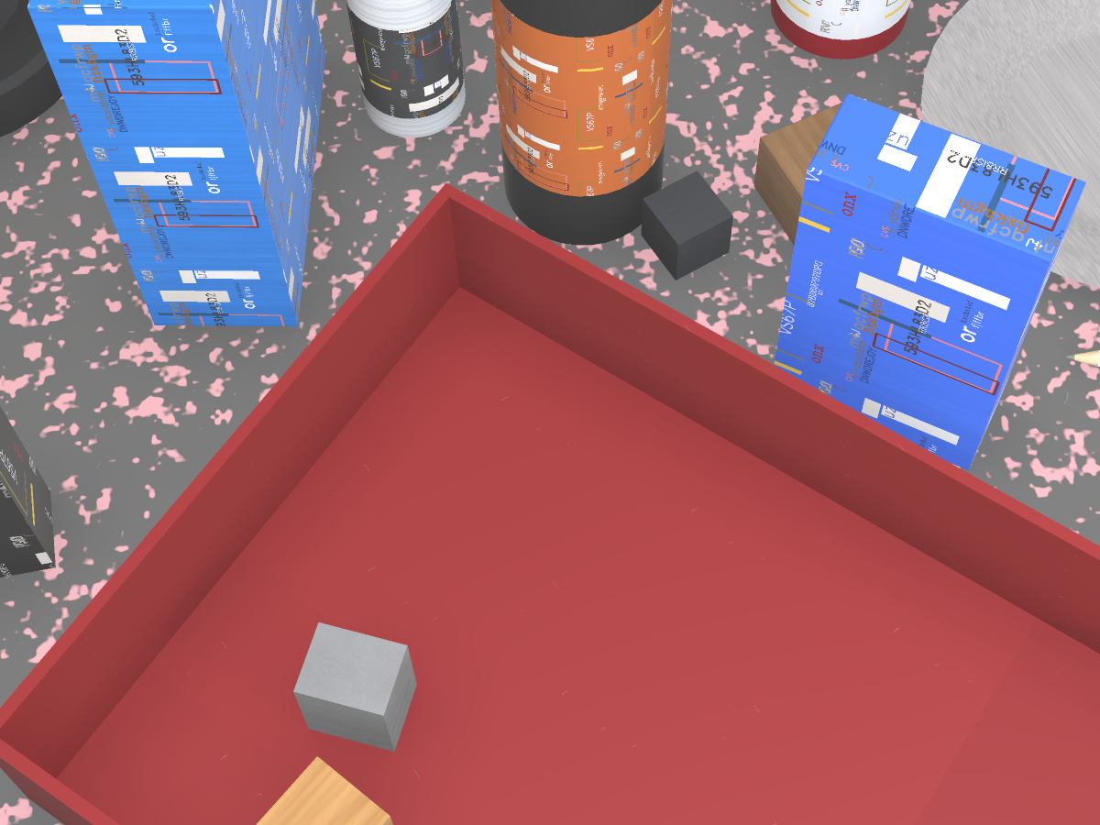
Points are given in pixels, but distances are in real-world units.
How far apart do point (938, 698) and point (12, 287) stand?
460mm

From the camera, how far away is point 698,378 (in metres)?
0.794

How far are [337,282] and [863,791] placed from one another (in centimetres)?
33.3

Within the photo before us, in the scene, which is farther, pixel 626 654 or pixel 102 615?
pixel 626 654

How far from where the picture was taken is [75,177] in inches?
35.55

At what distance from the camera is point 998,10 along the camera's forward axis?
924 millimetres

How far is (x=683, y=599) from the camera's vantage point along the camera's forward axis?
0.788 meters

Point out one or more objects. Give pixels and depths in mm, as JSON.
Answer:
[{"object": "box", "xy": [198, 144], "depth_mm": 737}]

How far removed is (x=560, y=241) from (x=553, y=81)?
0.119 m

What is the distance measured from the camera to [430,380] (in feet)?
2.761

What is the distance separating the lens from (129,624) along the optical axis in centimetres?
74.3

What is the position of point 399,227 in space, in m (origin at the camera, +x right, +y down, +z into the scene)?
(-0.072, -0.088, 0.885)

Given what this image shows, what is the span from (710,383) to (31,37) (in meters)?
0.377

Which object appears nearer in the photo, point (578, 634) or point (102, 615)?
point (102, 615)

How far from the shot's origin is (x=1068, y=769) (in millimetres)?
750

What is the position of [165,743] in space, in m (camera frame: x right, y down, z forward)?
(-0.157, 0.136, 0.763)

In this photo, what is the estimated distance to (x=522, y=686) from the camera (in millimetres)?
771

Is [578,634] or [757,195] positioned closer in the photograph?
[578,634]
